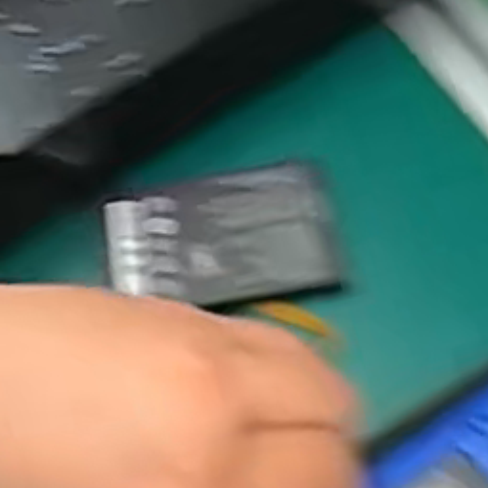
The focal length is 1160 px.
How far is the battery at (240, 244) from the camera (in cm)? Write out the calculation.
Edge pixels: (107, 263), (337, 221)
Actual span ~ 8.8 cm
Span in the image = sqrt((337 - 107)**2 + (263 - 221)**2) = 234 px
Distance from the camera = focal length * actual span / span in the image = 1160 * 8.8 / 234 = 43.6 cm
